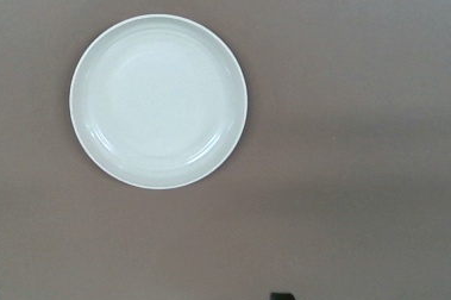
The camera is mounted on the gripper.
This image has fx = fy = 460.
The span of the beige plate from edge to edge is 20.1 cm.
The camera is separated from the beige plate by 53.6 cm.
